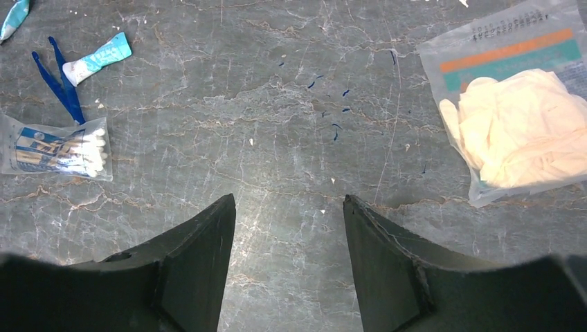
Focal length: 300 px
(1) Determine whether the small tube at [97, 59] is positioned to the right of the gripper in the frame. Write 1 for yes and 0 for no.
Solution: 0
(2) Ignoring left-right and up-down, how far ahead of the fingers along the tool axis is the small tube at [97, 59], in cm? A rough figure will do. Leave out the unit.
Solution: 18
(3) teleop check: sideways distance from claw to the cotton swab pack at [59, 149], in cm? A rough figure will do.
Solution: left by 21
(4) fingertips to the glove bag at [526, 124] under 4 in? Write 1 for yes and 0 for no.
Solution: 0
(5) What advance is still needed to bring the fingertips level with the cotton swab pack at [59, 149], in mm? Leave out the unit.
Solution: 100
